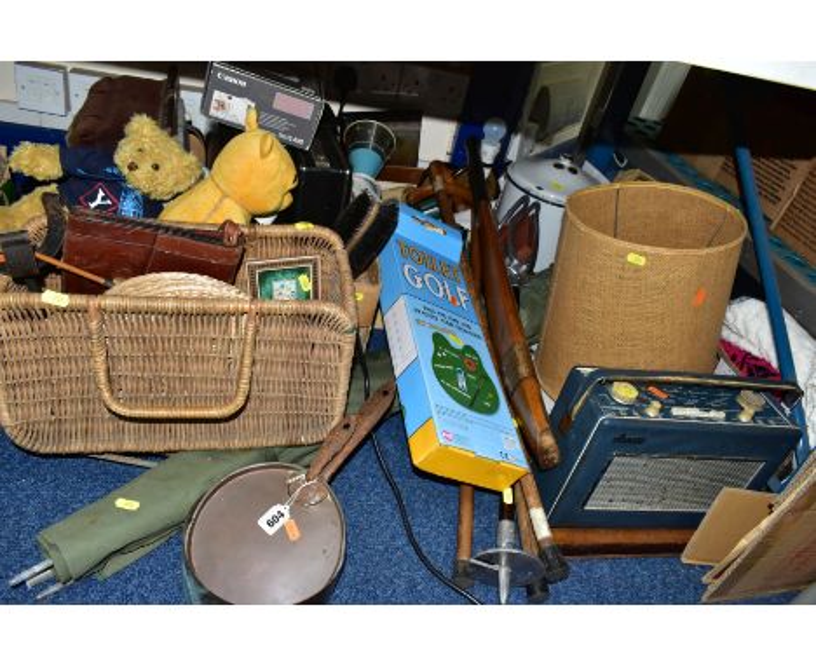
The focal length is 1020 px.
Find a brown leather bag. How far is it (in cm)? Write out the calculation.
Position in the image: (145, 250)
Opposite edges: (63, 248), (243, 250)
Size in pixels = sqrt((243 - 63)^2 + (250 - 248)^2) = 180 px
True size ≈ 26.1 cm
Depth = focal length * true size / size in pixels = 1020 * 26.1 / 180 = 147.9 cm
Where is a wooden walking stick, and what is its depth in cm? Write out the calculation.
Position in the image: (506, 323)
Opposite edges: (468, 142), (541, 466)
Size in pixels = sqrt((541 - 468)^2 + (466 - 142)^2) = 332 px
True size ≈ 56.3 cm
Depth = focal length * true size / size in pixels = 1020 * 56.3 / 332 = 173.0 cm
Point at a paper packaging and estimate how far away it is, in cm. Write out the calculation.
Position in the image: (443, 358)
Opposite edges: (401, 204), (485, 487)
Size in pixels = sqrt((485 - 401)^2 + (487 - 204)^2) = 295 px
True size ≈ 47.2 cm
Depth = focal length * true size / size in pixels = 1020 * 47.2 / 295 = 163.2 cm
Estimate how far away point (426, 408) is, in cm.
153.5
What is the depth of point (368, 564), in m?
1.62
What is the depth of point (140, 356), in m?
1.48
